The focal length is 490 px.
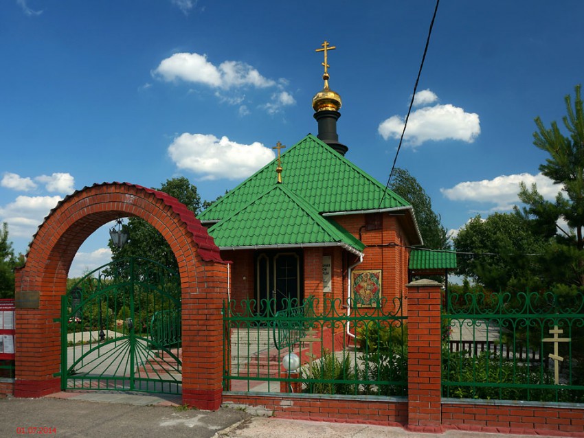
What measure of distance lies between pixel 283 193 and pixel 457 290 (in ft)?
52.9

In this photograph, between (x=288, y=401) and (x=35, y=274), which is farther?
(x=35, y=274)

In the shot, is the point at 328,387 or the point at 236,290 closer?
the point at 328,387

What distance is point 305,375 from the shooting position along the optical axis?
714cm

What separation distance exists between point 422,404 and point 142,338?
13.7ft

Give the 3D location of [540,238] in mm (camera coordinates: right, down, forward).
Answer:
(4118, 325, 8109)

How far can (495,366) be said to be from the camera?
21.0 feet

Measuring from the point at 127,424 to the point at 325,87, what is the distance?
17.2m

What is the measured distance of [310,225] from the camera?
1210 centimetres

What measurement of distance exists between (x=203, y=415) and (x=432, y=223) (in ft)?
112

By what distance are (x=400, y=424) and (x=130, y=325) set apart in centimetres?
415

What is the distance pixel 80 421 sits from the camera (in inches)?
237

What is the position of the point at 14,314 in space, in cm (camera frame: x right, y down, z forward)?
(-427, 146, 753)

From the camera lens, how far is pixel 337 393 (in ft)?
21.2

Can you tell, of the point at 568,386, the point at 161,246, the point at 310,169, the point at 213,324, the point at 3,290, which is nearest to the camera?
the point at 568,386

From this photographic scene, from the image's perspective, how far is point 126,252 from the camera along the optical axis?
100.0 ft

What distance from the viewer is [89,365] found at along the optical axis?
11.3m

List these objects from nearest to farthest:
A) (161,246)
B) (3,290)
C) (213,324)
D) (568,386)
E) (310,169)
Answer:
(568,386) < (213,324) < (3,290) < (310,169) < (161,246)

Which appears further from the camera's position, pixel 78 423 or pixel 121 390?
pixel 121 390

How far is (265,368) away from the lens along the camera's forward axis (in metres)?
8.39

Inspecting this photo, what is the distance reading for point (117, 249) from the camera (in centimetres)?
1088

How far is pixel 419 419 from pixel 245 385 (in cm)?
294

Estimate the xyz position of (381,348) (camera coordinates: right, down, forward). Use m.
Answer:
(1.43, 2.06, 7.78)
